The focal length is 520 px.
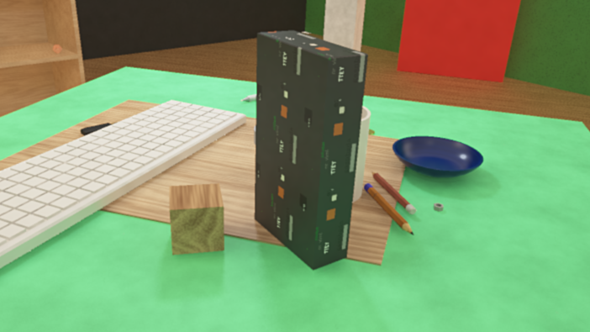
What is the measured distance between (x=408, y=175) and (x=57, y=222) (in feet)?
1.267

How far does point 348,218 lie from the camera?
1.433 ft

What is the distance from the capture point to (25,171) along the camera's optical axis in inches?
21.51

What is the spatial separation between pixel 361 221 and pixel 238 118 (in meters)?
0.295

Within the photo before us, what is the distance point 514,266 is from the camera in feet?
1.501

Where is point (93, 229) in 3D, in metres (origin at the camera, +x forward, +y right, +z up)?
(0.485, -0.186, -0.059)

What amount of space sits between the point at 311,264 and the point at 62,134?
1.401 ft

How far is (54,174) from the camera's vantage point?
0.544 meters

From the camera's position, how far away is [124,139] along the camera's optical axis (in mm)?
641

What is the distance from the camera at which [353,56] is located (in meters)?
0.374

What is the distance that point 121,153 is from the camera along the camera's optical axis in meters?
0.601

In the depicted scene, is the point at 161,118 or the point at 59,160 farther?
the point at 161,118

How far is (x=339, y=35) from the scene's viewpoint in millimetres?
2112

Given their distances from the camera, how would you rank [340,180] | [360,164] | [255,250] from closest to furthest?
1. [340,180]
2. [255,250]
3. [360,164]

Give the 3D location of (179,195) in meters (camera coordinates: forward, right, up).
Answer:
(0.456, -0.101, -0.026)

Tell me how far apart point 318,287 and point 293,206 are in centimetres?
7.1

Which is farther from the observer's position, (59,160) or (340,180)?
(59,160)
